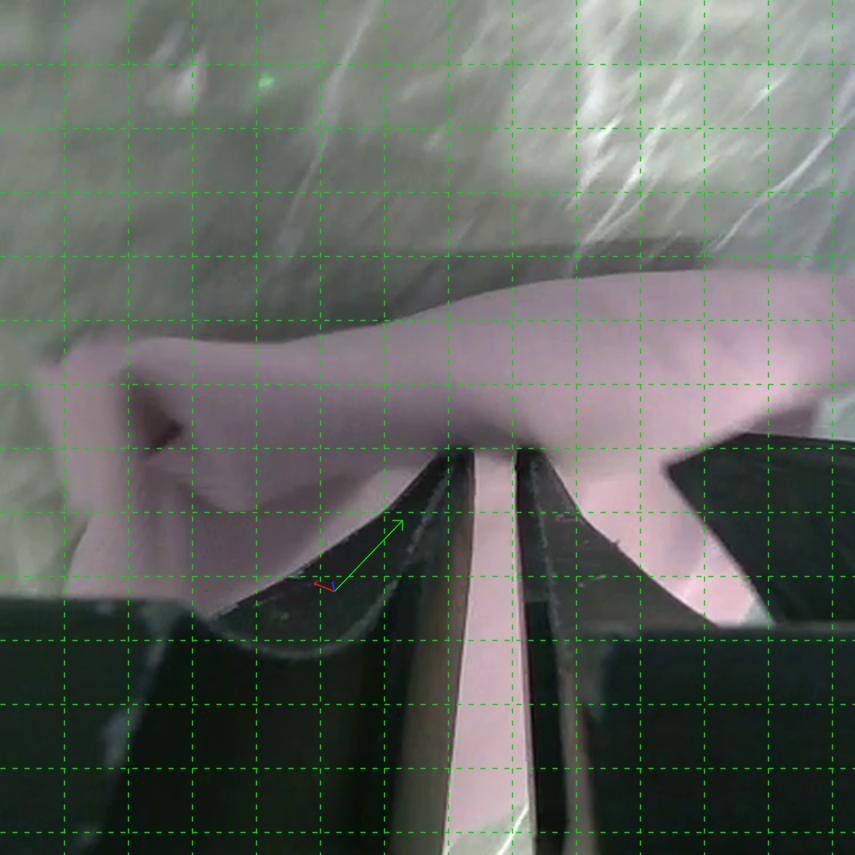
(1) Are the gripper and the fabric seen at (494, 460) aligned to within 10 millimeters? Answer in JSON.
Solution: {"answer": false}
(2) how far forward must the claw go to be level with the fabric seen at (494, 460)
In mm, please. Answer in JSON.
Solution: {"answer_mm": 18}
